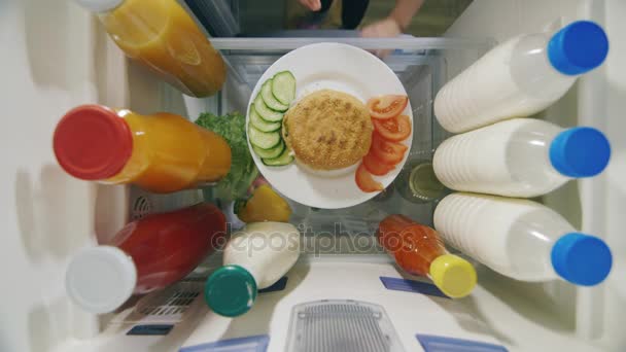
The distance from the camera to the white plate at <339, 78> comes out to 56.2 centimetres.
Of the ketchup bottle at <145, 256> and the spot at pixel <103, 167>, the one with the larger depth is the ketchup bottle at <145, 256>.
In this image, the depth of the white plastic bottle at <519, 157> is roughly 38.4 centimetres.
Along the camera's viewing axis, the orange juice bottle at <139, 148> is 35.9 centimetres out.
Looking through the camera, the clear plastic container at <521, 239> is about 37.3 centimetres away.
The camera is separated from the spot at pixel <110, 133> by 32.5 centimetres.
